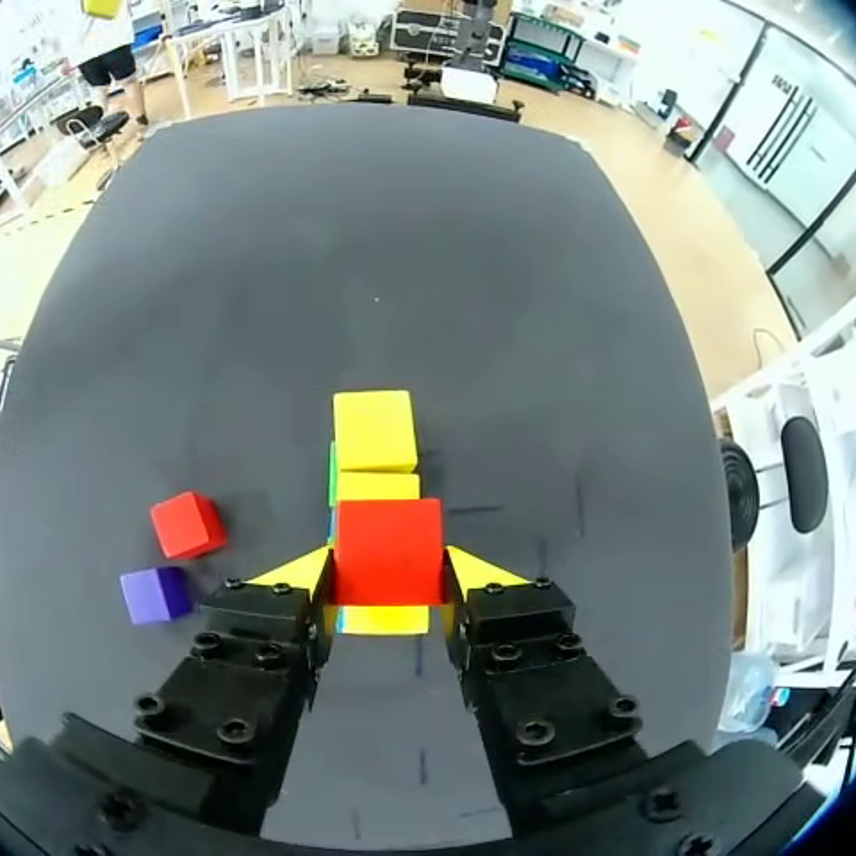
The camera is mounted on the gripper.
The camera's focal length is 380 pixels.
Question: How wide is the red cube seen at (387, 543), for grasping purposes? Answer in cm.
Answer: 3.0 centimetres

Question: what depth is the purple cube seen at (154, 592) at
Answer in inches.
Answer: 6.1 inches

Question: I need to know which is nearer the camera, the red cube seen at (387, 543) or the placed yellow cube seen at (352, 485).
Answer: The red cube

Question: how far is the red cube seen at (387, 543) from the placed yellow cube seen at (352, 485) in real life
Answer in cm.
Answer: 3.6 centimetres

